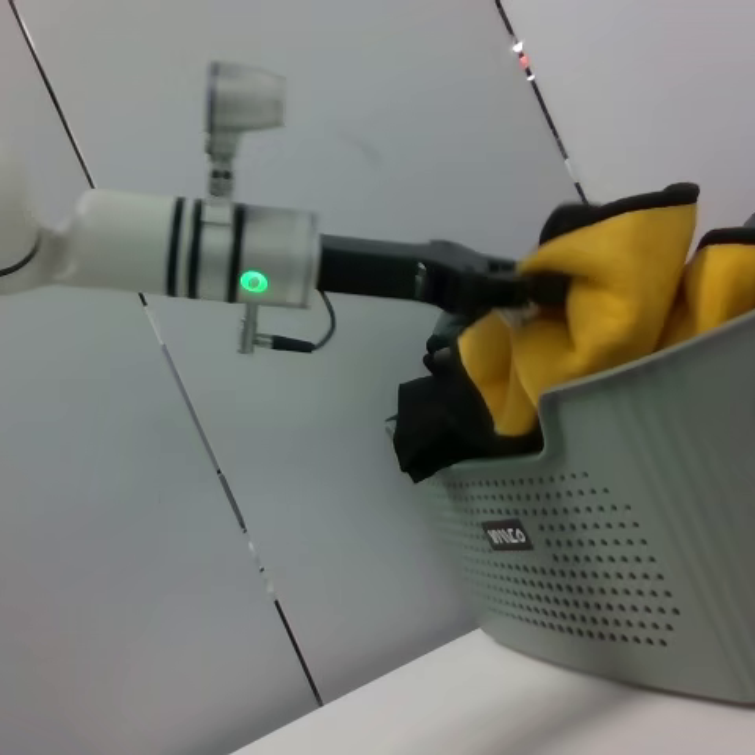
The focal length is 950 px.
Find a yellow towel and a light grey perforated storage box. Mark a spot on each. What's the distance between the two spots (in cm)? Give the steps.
Yellow towel: pixel (623, 250), depth ≈ 51.2 cm
Light grey perforated storage box: pixel (636, 589), depth ≈ 52.7 cm
Gap in the image plane ≈ 18.4 cm
Depth gap = 52.7 - 51.2 = 1.5 cm
Distance = √(gap in the image plane² + depth gap²) = √(18.4² + 1.5²) = 18.5 cm
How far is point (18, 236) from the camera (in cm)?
47.2
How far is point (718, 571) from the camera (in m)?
0.477
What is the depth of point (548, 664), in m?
0.673
